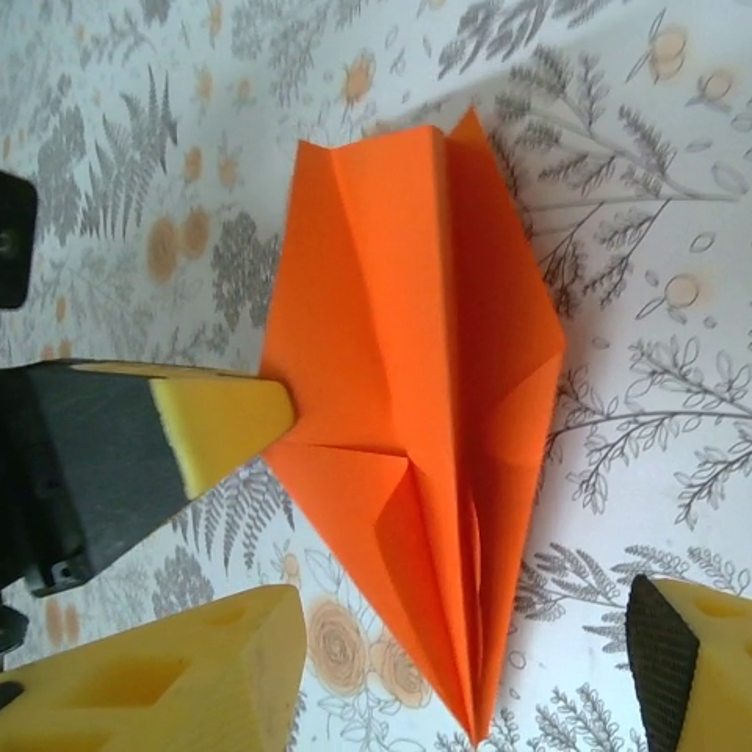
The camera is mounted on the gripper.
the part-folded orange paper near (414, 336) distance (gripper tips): 102 millimetres
